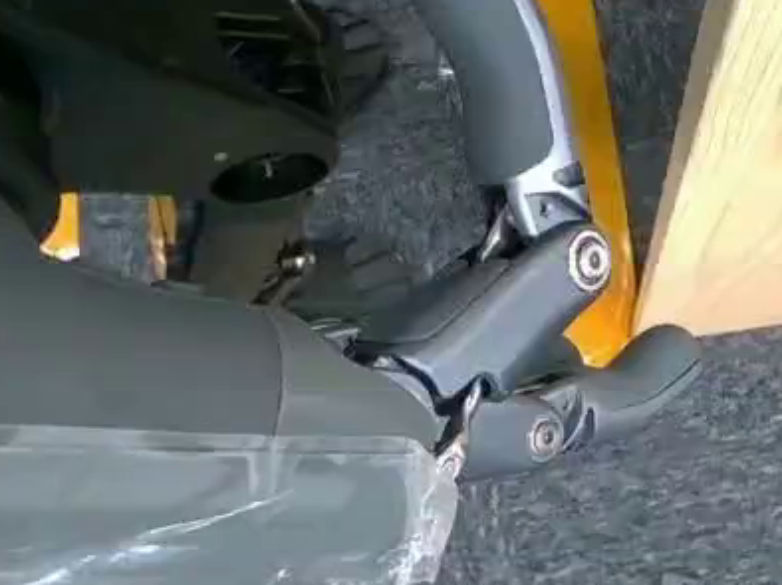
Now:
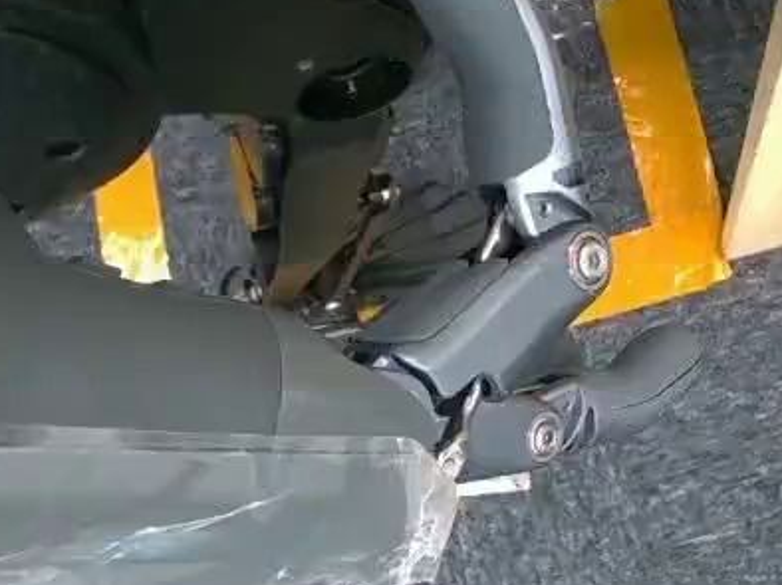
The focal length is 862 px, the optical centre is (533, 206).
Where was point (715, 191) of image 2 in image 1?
[631, 274]
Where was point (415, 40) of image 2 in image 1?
[332, 140]
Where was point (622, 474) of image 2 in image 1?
[511, 549]
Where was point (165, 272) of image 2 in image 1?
hidden
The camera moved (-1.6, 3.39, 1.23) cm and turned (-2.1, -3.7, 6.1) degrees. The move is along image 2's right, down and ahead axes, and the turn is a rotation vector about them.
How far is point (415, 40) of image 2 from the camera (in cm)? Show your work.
Match in image 1: (332, 140)
Lens distortion: small
Without the rotation = (332, 140) rotated by (2.1, 3.7, -6.1) degrees = (382, 128)
Disparity in y = 128 - 40 = 88 px
Pixels from centre = 128 - 206 = -78 px
Depth = (focal length * move down - pixels from centre * move ahead) / disparity = (862 * 3.39 - (-78) * 1.23) / 88 = (2922.18 - (-95.94)) / 88 = 3018.12 / 88 = 34.3 cm
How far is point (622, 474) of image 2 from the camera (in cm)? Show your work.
Match in image 1: (511, 549)
Lens distortion: small
Without the rotation = (511, 549) rotated by (2.1, 3.7, -6.1) degrees = (601, 511)
Disparity in y = 511 - 474 = 37 px
Pixels from centre = 511 - 206 = 305 px
Depth = (focal length * move down - pixels from centre * move ahead) / disparity = (862 * 3.39 - 305 * 1.23) / 37 = (2922.18 - 375.15) / 37 = 2547.03 / 37 = 68.8 cm
